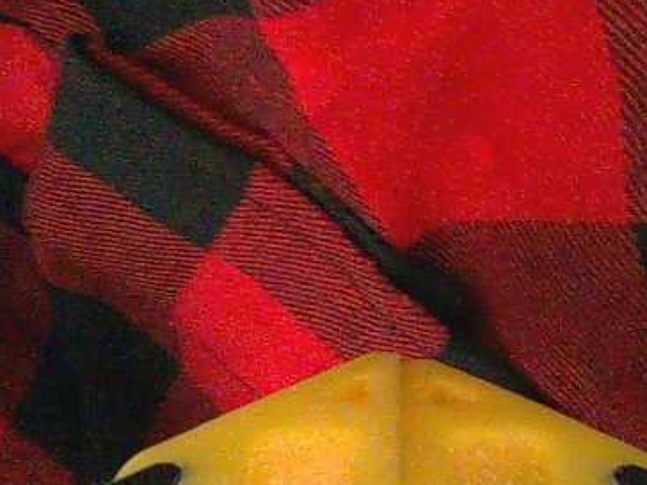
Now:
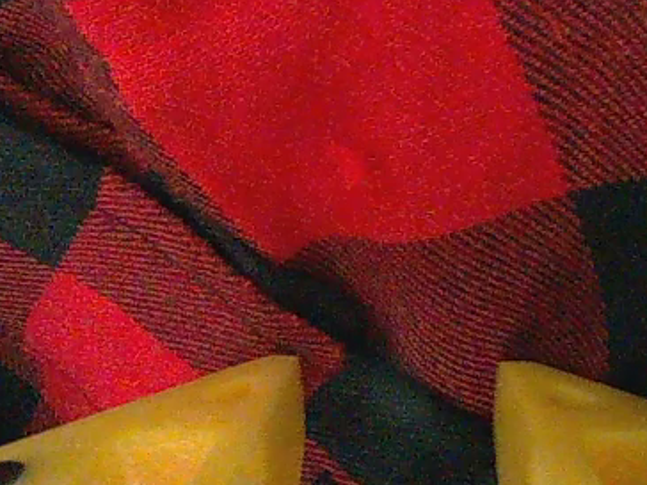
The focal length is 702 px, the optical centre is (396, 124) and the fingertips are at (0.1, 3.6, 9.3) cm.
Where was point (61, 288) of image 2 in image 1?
[210, 268]
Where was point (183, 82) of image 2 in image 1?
[349, 85]
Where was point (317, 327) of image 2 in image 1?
[426, 308]
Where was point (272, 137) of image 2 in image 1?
[415, 132]
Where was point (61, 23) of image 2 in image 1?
[247, 40]
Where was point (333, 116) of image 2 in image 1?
[468, 113]
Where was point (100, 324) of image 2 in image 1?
[241, 299]
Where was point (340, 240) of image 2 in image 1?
[458, 224]
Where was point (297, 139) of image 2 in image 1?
[436, 133]
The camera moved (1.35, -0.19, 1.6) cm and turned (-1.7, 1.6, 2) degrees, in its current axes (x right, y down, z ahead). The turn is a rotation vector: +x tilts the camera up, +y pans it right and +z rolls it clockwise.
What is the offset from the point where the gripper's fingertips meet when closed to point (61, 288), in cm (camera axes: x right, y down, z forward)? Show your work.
Same point in image 1: (210, 268)
Lens distortion: small
Without the rotation = (210, 268) rotated by (1.7, -1.6, -2) degrees = (195, 254)
Shift in x = 195 - 61 = 134 px
Pixels from centre = 195 - 396 = -201 px
Depth = (focal length * move right - pixels from centre * move ahead) / shift = (702 * 1.35 - (-201) * 1.6) / 134 = (947.7 - (-321.6)) / 134 = 1269.3 / 134 = 9.5 cm
Right of the camera = (x - centre x) * depth / focal length = (61 - 396) * 9.5 / 702 = -4.5 cm
Down from the camera = (y - centre y) * depth / focal length = (288 - 124) * 9.5 / 702 = 2.2 cm
Offset = (right, down, depth) - fingertips = (-4.5, 2.2, 9.5) - (0.1, 3.6, 9.3) = (-4.6, -1.4, 0.2) cm
Would closing now pinch that exact spot? maybe
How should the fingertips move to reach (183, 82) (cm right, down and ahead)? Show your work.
Same point in image 1: (349, 85)
Lens distortion: small
Without the rotation = (349, 85) rotated by (1.7, -1.6, -2) degrees = (327, 66)
Shift in x = 327 - 183 = 144 px
Pixels from centre = 327 - 396 = -69 px
Depth = (focal length * move right - pixels from centre * move ahead) / shift = (702 * 1.35 - (-69) * 1.6) / 144 = (947.7 - (-110.4)) / 144 = 1058.1 / 144 = 7.3 cm
Right of the camera = (x - centre x) * depth / focal length = (183 - 396) * 7.3 / 702 = -2.2 cm
Down from the camera = (y - centre y) * depth / focal length = (82 - 124) * 7.3 / 702 = -0.4 cm
Offset = (right, down, depth) - fingertips = (-2.2, -0.4, 7.3) - (0.1, 3.6, 9.3) = (-2.3, -4.0, -2.0) cm
Would closing now pinch that exact spot? no
